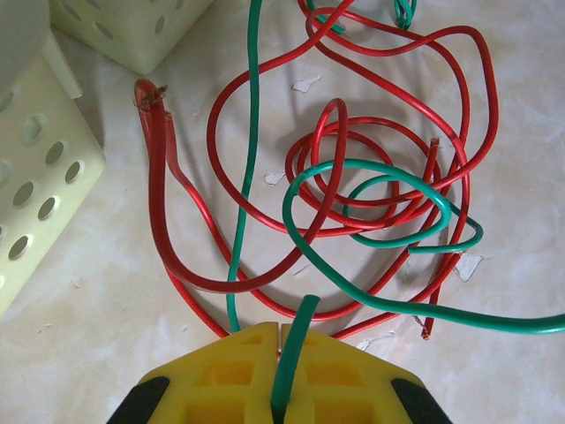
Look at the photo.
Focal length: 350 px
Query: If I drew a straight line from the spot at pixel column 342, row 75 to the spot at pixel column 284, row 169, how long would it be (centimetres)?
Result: Roughly 6.2 cm
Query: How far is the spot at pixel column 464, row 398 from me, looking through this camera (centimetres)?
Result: Roughly 14.3 cm
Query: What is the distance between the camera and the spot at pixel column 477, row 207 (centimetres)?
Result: Roughly 16.9 cm
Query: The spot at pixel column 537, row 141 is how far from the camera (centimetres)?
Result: Roughly 18.7 cm
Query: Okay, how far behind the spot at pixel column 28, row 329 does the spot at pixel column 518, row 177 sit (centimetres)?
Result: Roughly 5.4 cm
